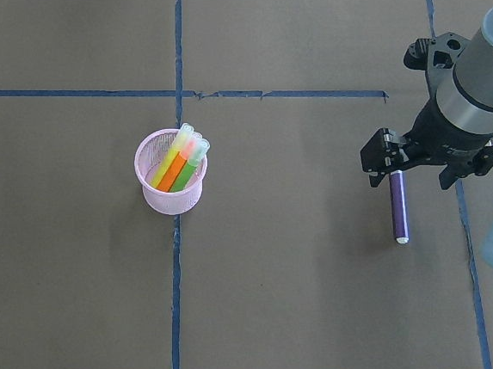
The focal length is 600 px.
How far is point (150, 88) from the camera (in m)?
0.900
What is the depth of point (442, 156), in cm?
65.0
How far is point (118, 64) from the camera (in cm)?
91.8
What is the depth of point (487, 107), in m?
0.568
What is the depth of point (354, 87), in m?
0.904
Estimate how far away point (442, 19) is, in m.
0.943
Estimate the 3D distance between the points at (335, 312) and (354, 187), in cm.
17.8
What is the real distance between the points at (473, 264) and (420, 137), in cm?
25.9
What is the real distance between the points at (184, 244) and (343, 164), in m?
0.255
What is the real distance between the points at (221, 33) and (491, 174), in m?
0.446
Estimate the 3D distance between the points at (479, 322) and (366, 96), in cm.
34.7
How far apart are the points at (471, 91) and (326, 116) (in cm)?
33.1
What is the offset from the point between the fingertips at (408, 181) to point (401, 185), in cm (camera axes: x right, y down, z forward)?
1.5, 0.8, 6.8
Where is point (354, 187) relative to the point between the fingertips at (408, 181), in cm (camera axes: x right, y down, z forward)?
-4.8, 1.0, 7.4
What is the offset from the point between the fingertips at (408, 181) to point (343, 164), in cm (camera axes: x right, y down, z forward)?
-6.1, -2.1, 8.6
